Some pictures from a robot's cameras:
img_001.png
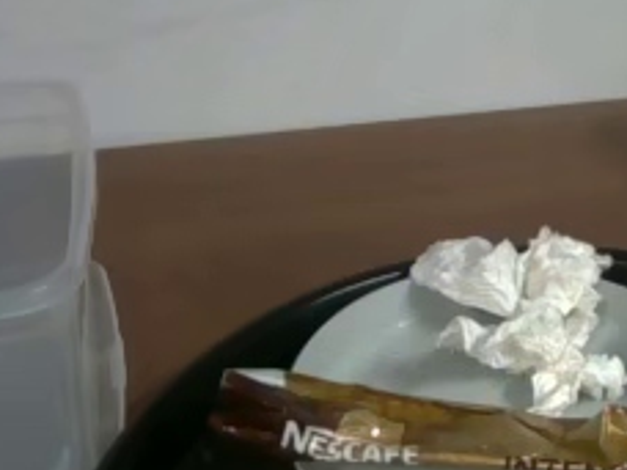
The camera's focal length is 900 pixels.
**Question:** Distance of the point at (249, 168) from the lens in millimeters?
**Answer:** about 596 mm

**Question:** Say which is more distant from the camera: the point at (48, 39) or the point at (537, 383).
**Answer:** the point at (48, 39)

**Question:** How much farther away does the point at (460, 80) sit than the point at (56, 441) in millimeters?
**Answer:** about 332 mm

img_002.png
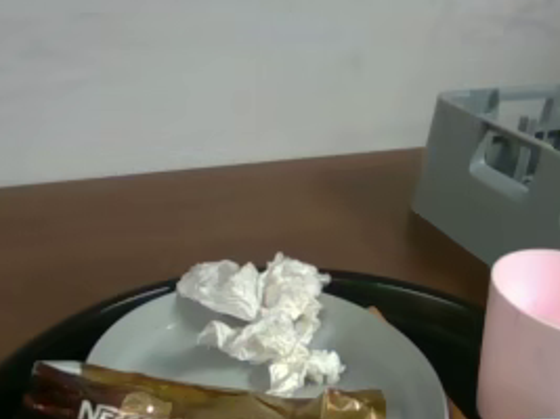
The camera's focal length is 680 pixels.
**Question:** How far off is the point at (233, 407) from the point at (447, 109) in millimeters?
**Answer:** about 345 mm

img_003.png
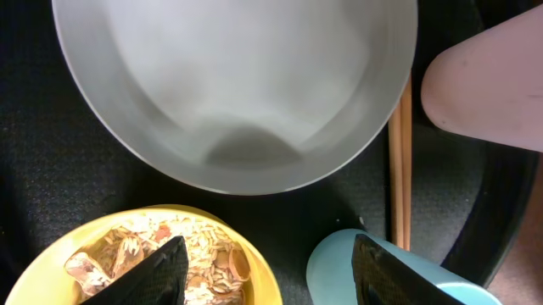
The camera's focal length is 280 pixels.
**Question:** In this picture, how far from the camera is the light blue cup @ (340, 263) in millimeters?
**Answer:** about 152 mm

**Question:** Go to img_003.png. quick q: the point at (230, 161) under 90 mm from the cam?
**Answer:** nope

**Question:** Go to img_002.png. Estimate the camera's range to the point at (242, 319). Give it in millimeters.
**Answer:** about 415 mm

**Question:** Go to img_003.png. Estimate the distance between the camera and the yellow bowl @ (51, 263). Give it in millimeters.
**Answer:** about 115 mm

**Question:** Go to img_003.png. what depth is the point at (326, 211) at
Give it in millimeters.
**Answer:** about 186 mm

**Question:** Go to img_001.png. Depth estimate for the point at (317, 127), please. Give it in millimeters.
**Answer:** about 651 mm

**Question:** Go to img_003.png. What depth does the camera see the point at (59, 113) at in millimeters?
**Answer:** about 147 mm

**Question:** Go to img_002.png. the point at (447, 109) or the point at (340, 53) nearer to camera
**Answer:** the point at (447, 109)

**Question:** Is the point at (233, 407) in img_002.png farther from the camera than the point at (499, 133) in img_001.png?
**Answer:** nope

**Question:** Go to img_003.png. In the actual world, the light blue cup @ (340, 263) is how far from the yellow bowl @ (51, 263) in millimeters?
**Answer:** about 137 mm

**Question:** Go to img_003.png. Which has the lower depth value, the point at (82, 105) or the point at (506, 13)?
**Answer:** the point at (82, 105)

